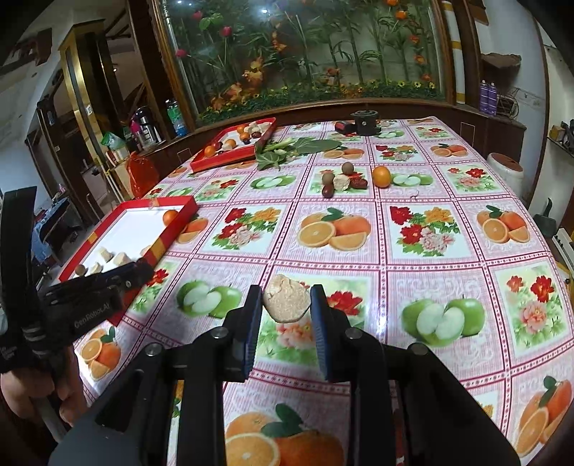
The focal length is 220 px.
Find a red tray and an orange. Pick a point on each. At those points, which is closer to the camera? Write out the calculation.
Red tray: at (242, 152), depth ≈ 49.9 cm
Orange: at (315, 235), depth ≈ 26.7 cm
Comparison: 26.7 < 49.9
Closer: orange
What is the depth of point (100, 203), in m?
3.136
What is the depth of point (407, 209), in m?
0.263
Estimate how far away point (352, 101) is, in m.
1.063
